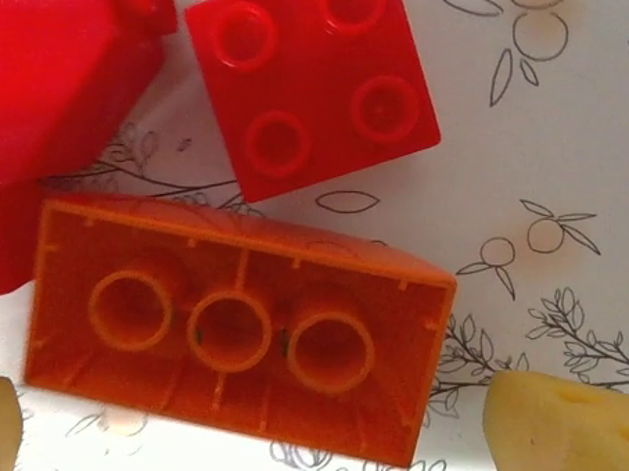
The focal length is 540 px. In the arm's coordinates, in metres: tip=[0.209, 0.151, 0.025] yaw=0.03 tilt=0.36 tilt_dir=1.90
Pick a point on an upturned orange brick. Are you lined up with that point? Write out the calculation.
Upturned orange brick: pixel (236, 326)
Going straight down, the gripper lands at: (253, 399)
Error right in the picture: about -0.003 m
Error up in the picture: about 0.013 m
Picture right, in the arm's axes = (cos(yaw), sin(yaw)) = (cos(0.03), sin(0.03)) = (1.000, 0.030)
Picture up, in the arm's axes = (-sin(yaw), cos(yaw)) = (-0.030, 1.000)
Move = error right * picture right + error up * picture up = -0.003 * (1.000, 0.030) + 0.013 * (-0.030, 1.000) = (-0.003, 0.013) m
New position = tip + move = (0.209, 0.151) + (-0.003, 0.013) = (0.206, 0.164) m
Distance to move = sqrt((-0.003)^2 + 0.013^2) = 0.013 m
Lined up (within 0.02 m)? 0.013 < 0.02, so yes
